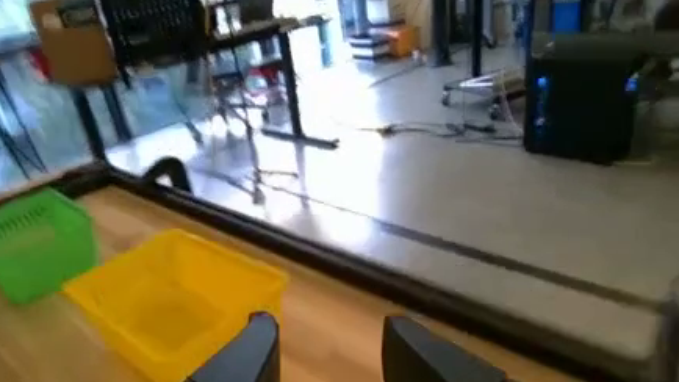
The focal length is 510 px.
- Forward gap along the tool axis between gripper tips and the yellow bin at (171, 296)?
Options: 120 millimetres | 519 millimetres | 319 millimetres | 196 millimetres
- 319 millimetres
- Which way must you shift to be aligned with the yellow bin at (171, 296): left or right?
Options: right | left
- left
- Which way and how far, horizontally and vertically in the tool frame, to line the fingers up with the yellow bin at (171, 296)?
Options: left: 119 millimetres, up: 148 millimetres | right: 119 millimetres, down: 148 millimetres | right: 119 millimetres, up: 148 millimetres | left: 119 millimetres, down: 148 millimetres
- left: 119 millimetres, down: 148 millimetres
